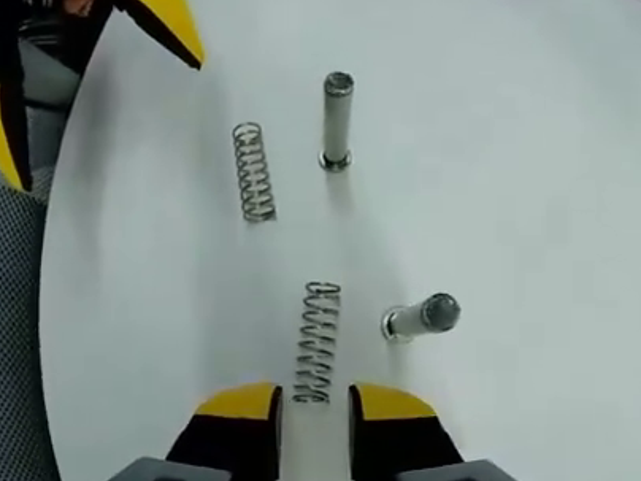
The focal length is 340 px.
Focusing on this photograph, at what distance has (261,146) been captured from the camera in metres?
0.169

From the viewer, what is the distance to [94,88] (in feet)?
0.647

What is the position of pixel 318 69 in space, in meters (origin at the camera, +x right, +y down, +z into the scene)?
(-0.001, -0.108, 0.193)

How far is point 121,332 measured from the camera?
0.458 ft

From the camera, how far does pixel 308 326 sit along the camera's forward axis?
0.467 ft

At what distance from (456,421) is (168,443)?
0.131 meters

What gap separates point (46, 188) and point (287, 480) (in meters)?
0.241

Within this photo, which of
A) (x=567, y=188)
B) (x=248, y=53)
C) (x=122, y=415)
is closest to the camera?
(x=122, y=415)

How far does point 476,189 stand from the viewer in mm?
165

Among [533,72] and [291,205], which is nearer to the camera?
[291,205]

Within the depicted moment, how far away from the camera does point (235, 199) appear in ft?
0.534

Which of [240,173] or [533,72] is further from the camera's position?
[533,72]

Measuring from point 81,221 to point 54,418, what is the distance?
4.58 inches

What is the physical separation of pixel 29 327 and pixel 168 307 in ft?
0.432

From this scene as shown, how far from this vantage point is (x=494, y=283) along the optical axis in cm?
14.8

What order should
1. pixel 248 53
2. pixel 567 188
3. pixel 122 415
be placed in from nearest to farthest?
pixel 122 415, pixel 567 188, pixel 248 53

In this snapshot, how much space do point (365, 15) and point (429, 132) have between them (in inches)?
4.76

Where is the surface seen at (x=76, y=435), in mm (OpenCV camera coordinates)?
(-126, 103, 120)

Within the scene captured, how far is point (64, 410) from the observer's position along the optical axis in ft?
0.406

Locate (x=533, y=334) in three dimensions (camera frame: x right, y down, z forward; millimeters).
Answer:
(107, 46, 139)

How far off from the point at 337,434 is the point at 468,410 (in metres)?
0.060

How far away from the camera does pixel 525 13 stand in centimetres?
23.3

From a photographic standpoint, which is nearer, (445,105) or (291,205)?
(291,205)
